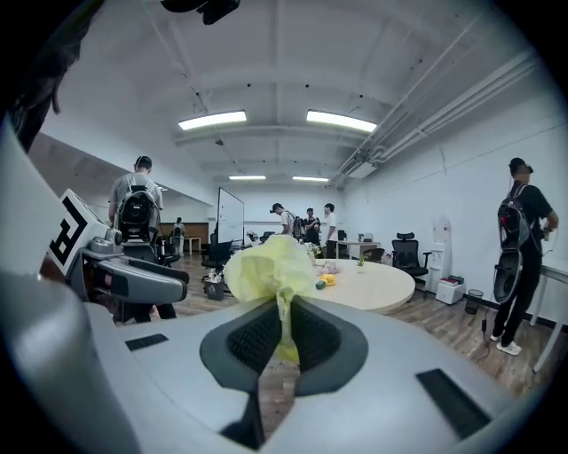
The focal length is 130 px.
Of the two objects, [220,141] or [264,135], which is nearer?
[220,141]

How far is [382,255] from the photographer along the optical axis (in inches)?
117.92

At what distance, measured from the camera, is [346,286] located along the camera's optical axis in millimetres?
639

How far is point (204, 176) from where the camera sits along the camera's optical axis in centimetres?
464.1

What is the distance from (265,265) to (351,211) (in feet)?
19.050

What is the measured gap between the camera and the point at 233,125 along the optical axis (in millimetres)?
2748

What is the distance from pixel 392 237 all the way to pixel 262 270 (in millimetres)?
4057

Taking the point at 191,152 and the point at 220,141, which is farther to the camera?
the point at 191,152

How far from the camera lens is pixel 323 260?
1.334 metres

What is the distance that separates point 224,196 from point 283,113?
232.2 centimetres

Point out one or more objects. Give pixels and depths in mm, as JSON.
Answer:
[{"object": "cloth", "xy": [272, 264], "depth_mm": 105}]

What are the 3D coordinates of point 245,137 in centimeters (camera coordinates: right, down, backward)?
(-110.0, -245.1, -307.0)

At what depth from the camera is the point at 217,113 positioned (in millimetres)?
1649

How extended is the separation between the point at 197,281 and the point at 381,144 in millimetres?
5502

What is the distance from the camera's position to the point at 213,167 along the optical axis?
14.709 feet

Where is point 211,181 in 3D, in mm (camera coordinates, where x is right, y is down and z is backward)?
(-3264, -2115, -5193)

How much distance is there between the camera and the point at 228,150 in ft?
11.766

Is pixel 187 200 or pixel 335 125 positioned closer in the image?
pixel 335 125
